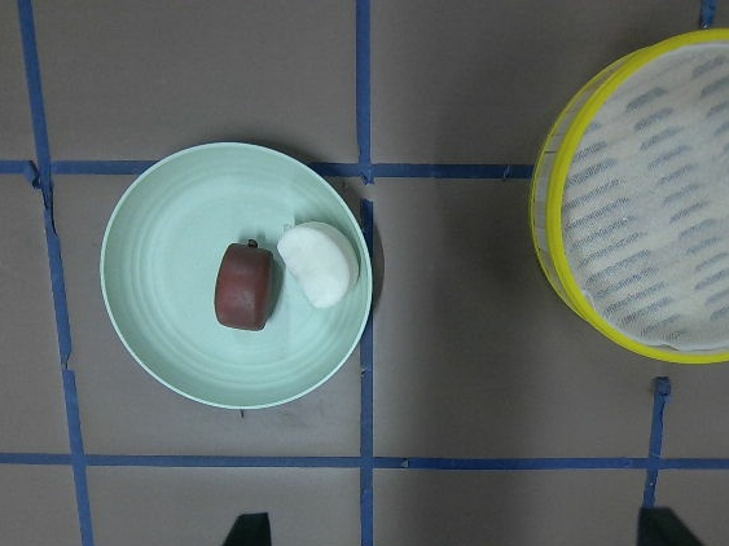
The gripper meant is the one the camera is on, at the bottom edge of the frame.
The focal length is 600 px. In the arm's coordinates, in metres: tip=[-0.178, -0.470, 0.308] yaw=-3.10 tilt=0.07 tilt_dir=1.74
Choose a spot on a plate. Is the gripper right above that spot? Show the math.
Plate: pixel (211, 197)
Going straight down, the gripper lands at: (418, 312)
Gap right in the image ≈ -0.153 m
Gap up in the image ≈ 0.091 m
Image right, in the arm's axes = (cos(yaw), sin(yaw)) = (cos(-3.10), sin(-3.10)) = (-0.999, -0.042)
Image up, in the arm's axes = (-sin(yaw), cos(yaw)) = (0.042, -0.999)
Move = gap right · image right + gap up · image up = -0.153 · (-0.999, -0.042) + 0.091 · (0.042, -0.999) = (0.157, -0.084) m
New position = tip + move = (-0.178, -0.470) + (0.157, -0.084) = (-0.021, -0.554) m
Length of the move = √(0.157² + (-0.084)²) = 0.178 m
Lined up (within 0.02 m)? 0.178 ≥ 0.02, so no
